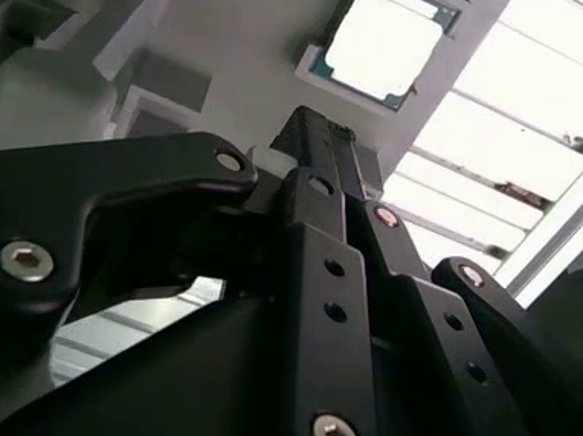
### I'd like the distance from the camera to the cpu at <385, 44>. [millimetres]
Around 269 mm.

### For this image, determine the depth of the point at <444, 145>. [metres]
Roughly 0.323 m from the viewpoint.

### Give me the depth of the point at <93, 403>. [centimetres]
That's 6.4 cm.

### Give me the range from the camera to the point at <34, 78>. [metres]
About 0.151 m.

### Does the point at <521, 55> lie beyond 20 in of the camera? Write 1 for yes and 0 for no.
0

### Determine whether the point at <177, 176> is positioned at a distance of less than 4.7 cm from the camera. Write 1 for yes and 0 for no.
0

